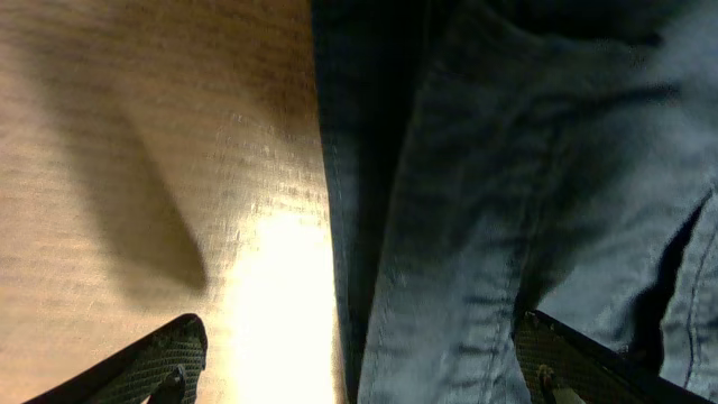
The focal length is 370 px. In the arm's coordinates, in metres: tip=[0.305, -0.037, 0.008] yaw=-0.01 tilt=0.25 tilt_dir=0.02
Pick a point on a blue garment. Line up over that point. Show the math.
Blue garment: at (519, 117)
Spot straight below the gripper: (345, 290)
Error right in the image ≈ 0.046 m
Error up in the image ≈ 0.050 m
Image right, in the arm's axes = (cos(yaw), sin(yaw)) = (cos(-0.01), sin(-0.01)) = (1.000, -0.010)
Image up, in the arm's axes = (-sin(yaw), cos(yaw)) = (0.010, 1.000)
Move = error right × image right + error up × image up = 0.046 × (1.000, -0.010) + 0.050 × (0.010, 1.000) = (0.046, 0.050) m
Target = tip + move = (0.305, -0.037) + (0.046, 0.050) = (0.351, 0.013) m
Length of the move = √(0.046² + 0.050²) = 0.068 m
Lined up before moving (within 0.02 m)? 0.068 ≥ 0.02, so no
